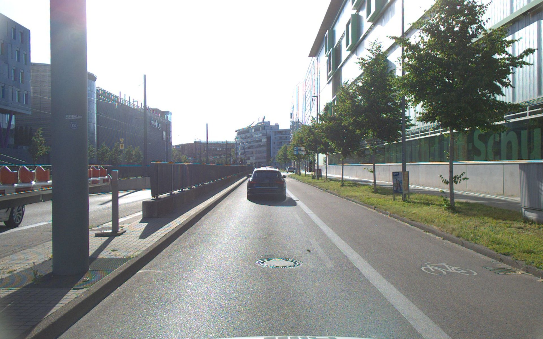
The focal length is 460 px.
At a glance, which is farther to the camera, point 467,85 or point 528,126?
point 528,126

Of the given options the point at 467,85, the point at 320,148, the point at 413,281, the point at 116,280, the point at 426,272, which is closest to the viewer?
the point at 116,280

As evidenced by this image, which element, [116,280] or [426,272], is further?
[426,272]

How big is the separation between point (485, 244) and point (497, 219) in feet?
11.0

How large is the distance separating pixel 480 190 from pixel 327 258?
663 inches

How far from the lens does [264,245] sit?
29.1 feet

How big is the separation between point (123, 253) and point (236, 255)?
1.86 metres

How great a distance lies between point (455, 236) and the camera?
9961 millimetres

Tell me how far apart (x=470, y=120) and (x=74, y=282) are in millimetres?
11381

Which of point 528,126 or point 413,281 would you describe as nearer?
point 413,281

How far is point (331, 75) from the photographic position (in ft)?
232

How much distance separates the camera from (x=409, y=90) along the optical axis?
14521mm

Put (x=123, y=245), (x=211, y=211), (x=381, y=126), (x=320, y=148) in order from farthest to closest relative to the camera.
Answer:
1. (x=320, y=148)
2. (x=381, y=126)
3. (x=211, y=211)
4. (x=123, y=245)

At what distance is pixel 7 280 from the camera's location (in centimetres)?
570

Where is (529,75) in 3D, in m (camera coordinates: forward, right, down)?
(18.80, 10.42, -3.60)

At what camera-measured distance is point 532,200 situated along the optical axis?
11.2m

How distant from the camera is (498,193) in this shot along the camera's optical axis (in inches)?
770

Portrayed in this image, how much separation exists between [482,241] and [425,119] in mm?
6770

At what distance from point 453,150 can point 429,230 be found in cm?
412

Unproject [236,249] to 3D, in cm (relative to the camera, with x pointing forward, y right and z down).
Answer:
(864, -75, 150)

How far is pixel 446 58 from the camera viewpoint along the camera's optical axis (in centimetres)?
1414

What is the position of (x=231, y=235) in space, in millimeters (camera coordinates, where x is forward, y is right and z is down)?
(10121, -983, 1460)

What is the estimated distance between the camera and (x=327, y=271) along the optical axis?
6.70 m
